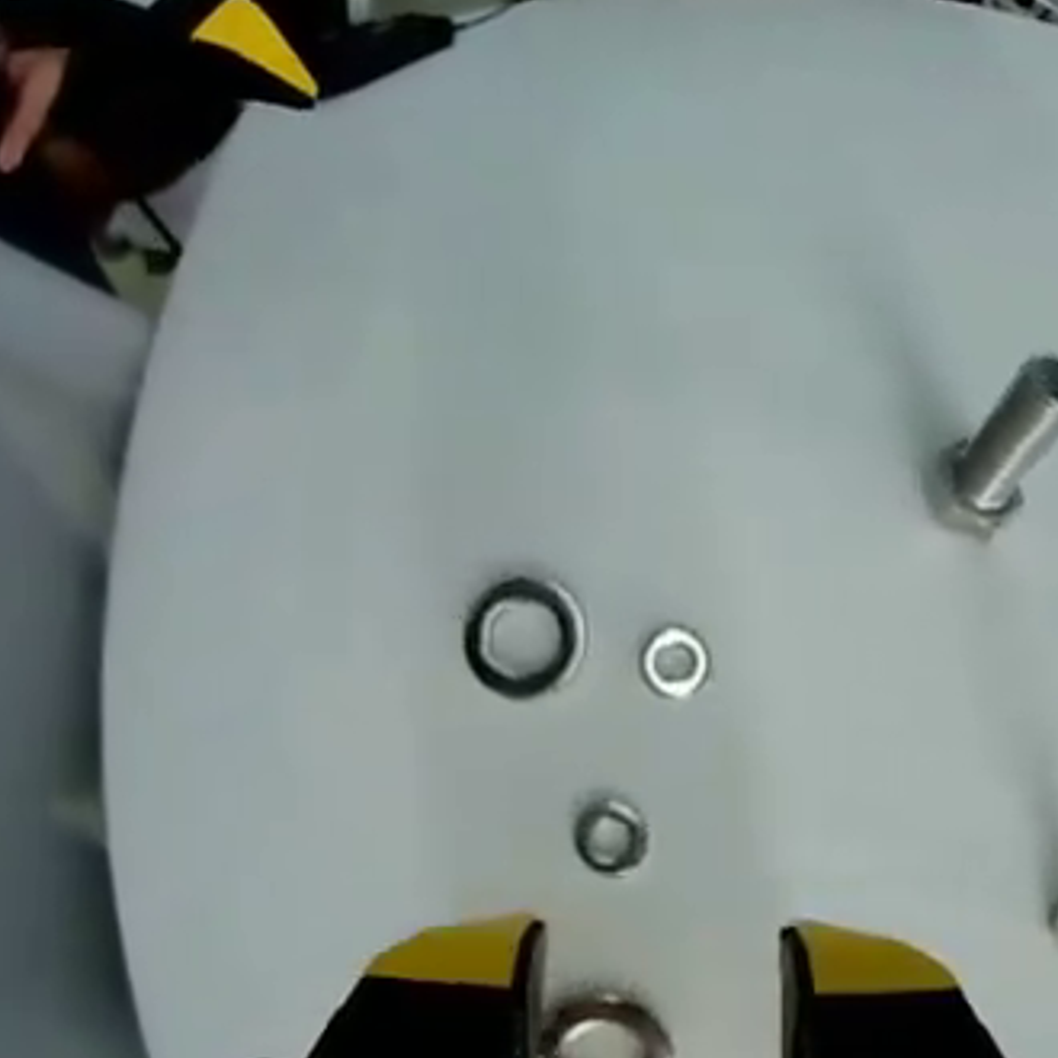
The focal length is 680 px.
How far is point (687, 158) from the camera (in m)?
0.251
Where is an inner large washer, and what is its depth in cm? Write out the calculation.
Position in the image: (520, 636)
Endpoints: (479, 681), (565, 595)
Size in pixels = sqrt((565 - 479)**2 + (681 - 595)**2) = 122 px
Actual size ~ 3.4 cm
Depth = focal length * actual size / size in pixels = 680 * 3.4 / 122 = 19.0 cm
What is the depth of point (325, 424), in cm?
21.7
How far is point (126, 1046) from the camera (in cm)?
15.9
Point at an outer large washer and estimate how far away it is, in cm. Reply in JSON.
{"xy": [604, 1046], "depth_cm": 15.7}
